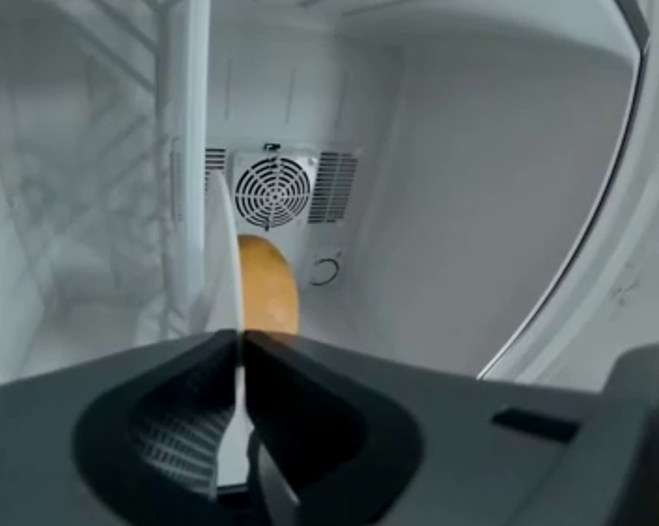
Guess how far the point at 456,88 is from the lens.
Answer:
21.5 centimeters
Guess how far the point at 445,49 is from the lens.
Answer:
20.7 centimeters
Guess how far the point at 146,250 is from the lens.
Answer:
25.7 centimeters
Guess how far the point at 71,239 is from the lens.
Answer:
21.0 centimeters
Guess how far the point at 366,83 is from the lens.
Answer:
24.6 centimeters
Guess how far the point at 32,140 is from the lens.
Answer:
13.5 centimeters
